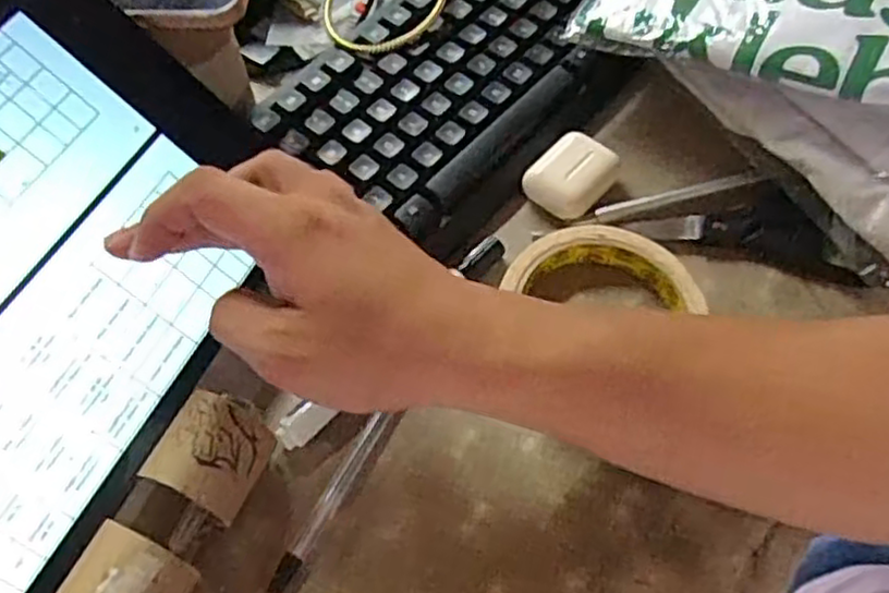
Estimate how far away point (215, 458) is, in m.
0.30
